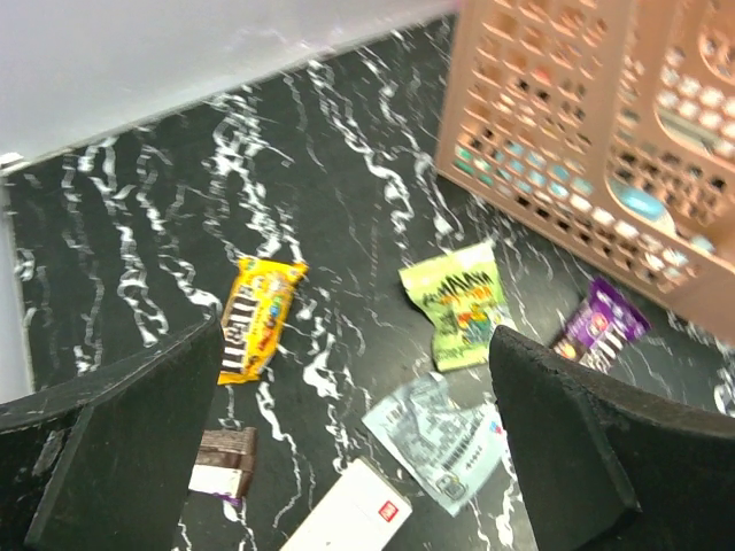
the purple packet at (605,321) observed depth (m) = 0.375
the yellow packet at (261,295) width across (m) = 0.054
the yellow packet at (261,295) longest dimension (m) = 0.112
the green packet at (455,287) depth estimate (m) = 0.404
